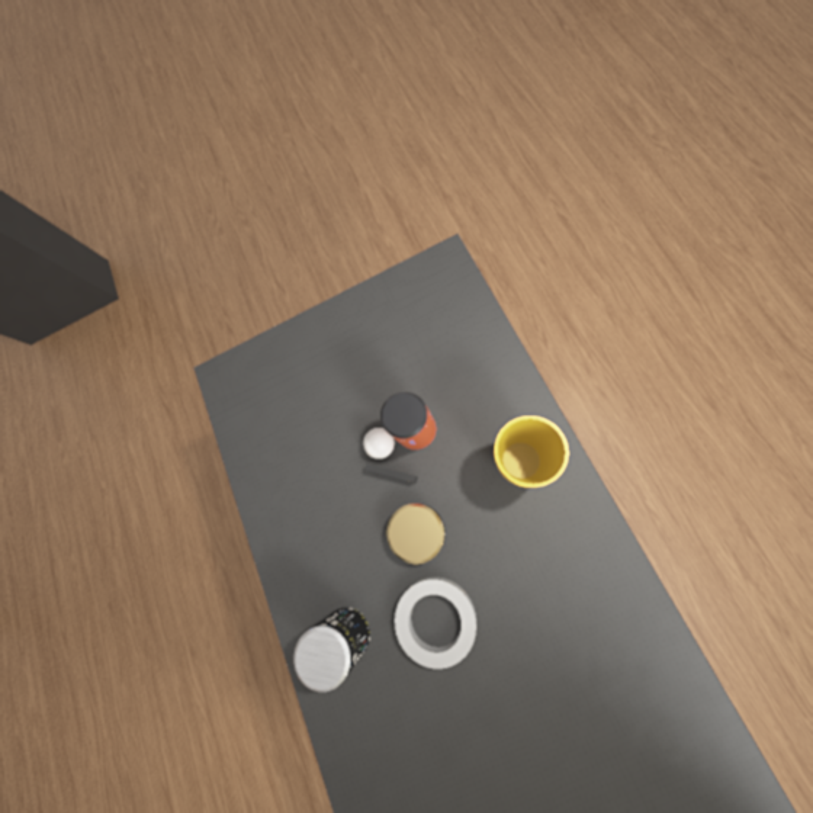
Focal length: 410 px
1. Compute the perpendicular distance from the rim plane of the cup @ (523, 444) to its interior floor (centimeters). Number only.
12.3
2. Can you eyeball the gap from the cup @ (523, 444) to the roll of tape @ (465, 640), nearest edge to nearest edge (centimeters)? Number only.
17.1
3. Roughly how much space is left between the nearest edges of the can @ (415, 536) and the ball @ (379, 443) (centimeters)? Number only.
8.2
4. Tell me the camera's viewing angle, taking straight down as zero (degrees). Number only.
16
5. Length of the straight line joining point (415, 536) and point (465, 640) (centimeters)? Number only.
15.4
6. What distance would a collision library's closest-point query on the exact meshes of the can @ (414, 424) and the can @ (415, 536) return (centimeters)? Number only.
8.5
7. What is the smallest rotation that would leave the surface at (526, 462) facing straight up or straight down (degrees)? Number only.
0
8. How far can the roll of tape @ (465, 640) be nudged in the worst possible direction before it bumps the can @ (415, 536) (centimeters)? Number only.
2.5
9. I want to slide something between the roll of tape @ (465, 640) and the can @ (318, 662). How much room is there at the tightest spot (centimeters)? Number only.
4.4
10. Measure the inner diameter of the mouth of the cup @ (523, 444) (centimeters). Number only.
8.3
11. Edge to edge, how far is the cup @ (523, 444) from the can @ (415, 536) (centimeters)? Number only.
11.3
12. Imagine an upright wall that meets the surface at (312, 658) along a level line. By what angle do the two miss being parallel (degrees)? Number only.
90
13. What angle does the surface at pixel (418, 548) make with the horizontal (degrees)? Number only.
0
